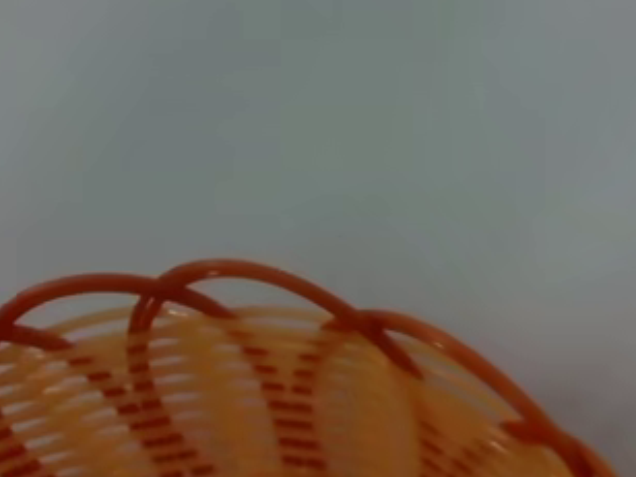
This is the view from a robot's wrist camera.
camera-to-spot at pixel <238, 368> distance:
22.4 centimetres.
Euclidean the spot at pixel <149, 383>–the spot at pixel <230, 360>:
1.5 centimetres.
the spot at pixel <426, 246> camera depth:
26.2 centimetres.
